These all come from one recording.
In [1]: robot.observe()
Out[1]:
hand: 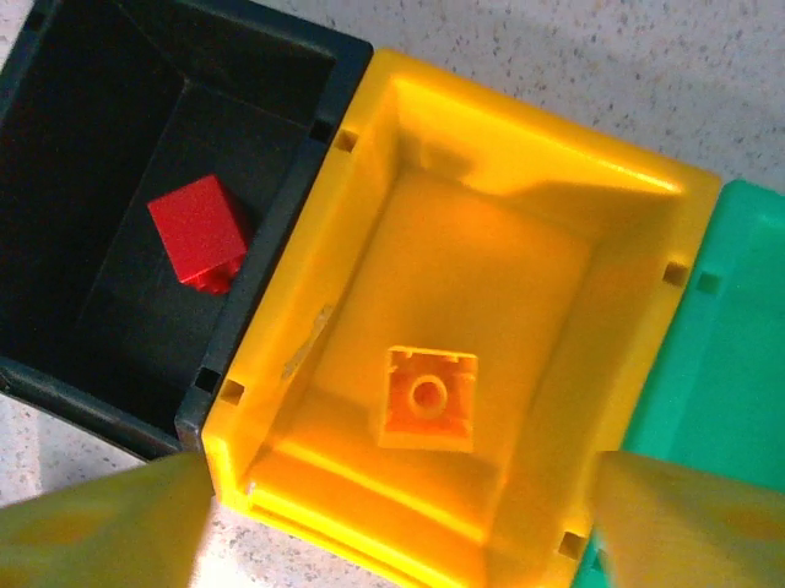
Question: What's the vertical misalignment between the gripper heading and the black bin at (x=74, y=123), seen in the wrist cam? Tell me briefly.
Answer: Should be 5.1 centimetres up.

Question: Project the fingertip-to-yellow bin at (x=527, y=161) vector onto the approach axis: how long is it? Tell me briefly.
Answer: 10.7 centimetres.

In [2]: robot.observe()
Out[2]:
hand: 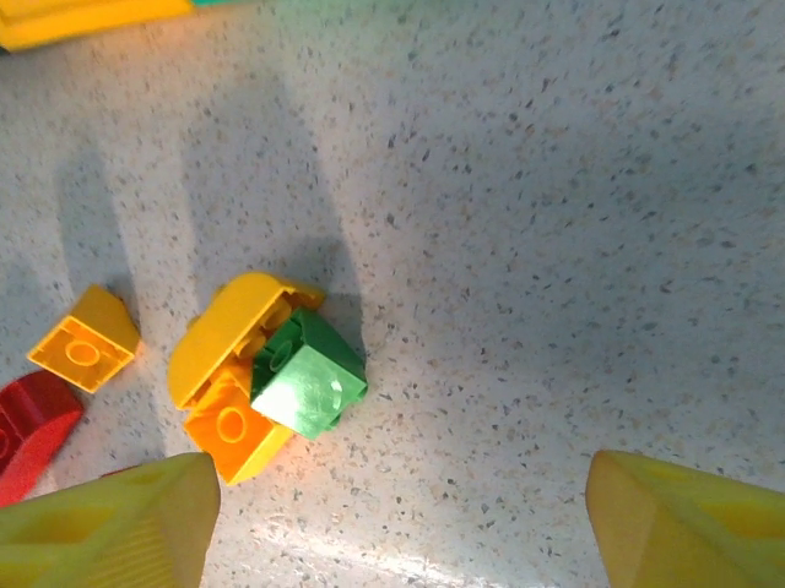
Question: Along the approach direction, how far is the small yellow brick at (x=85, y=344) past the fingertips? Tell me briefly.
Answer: 11.2 centimetres or so.

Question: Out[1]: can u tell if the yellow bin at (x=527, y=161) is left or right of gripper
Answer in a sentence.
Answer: The answer is right.

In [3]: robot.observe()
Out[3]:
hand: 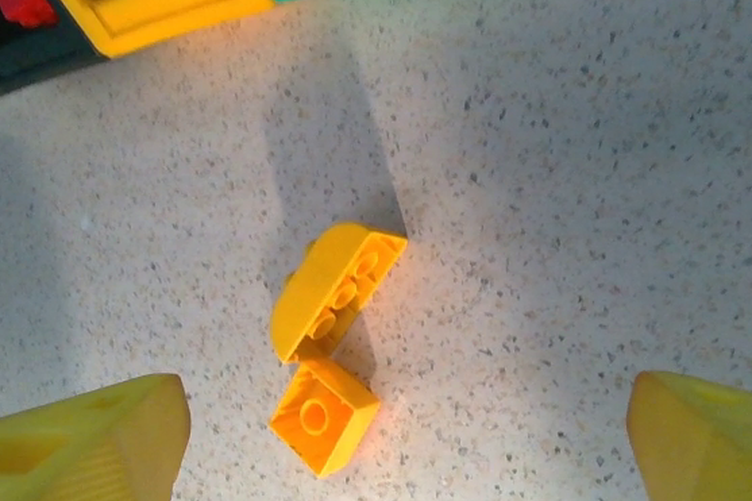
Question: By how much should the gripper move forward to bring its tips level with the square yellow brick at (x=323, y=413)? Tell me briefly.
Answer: Around 8.0 centimetres to go.

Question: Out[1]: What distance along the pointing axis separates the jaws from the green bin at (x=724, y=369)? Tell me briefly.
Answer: Around 11.1 centimetres to go.

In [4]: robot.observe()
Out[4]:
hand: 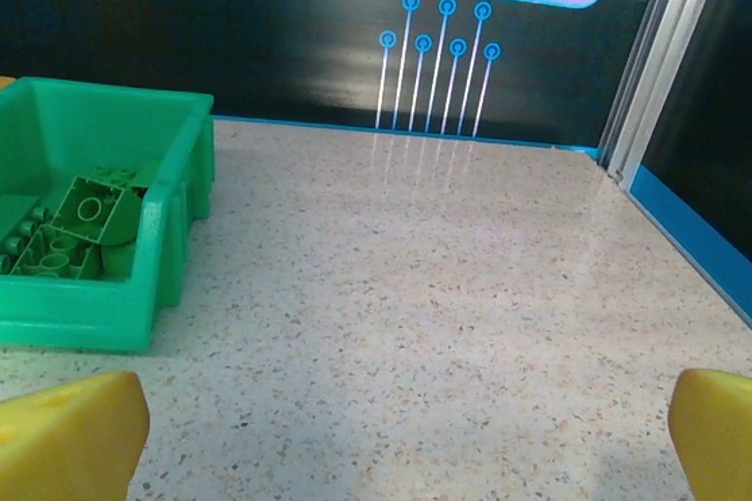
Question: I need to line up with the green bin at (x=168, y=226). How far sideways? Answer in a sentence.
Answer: It comes to 11.3 centimetres left.

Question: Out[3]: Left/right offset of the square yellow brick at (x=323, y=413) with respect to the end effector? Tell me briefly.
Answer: 3.1 centimetres left.

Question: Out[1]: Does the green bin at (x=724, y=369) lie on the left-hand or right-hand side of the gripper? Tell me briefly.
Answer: Hmm, right.

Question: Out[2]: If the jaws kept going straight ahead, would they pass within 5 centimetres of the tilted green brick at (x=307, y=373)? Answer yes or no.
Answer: yes

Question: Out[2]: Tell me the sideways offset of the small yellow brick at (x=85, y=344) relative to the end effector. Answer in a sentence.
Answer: It's 14.0 centimetres left.

